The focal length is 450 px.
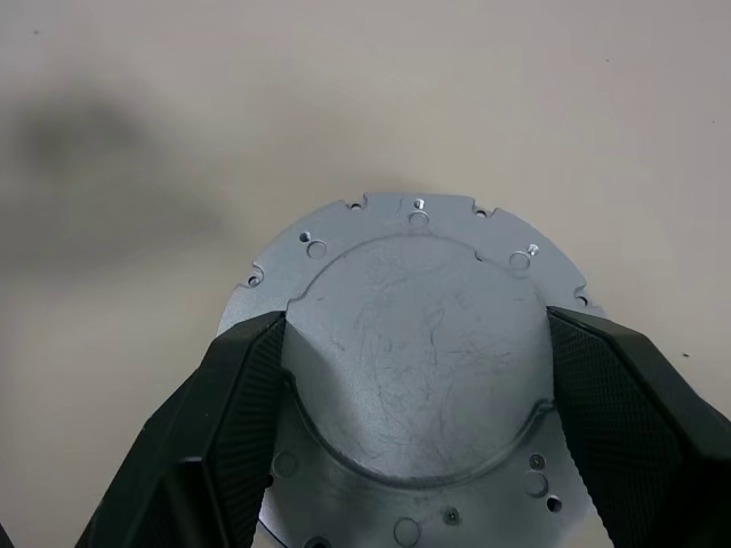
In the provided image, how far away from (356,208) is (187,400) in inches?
2.48

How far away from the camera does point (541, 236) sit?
10.7cm

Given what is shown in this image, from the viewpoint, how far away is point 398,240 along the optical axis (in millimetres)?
102

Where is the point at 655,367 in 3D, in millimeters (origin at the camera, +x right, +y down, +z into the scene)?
(45, 14, 68)

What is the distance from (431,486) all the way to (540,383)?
3.0 cm

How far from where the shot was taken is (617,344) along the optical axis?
72mm

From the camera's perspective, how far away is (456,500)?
0.08 metres

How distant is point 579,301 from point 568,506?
0.140ft

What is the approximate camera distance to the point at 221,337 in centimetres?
7.8

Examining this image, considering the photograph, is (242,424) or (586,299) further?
(586,299)

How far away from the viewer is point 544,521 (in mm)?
81

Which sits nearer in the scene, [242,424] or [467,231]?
[242,424]

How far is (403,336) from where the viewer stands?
0.303ft

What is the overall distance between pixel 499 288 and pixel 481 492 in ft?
0.13

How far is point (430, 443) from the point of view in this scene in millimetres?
84

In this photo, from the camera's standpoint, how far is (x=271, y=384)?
3.32 inches

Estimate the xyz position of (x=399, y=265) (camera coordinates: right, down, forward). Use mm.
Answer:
(9, -2, 99)

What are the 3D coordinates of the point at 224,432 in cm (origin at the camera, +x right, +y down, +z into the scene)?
(-1.8, 2.1, 6.1)

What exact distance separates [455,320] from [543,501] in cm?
3.7

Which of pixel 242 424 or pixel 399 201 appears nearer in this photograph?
pixel 242 424
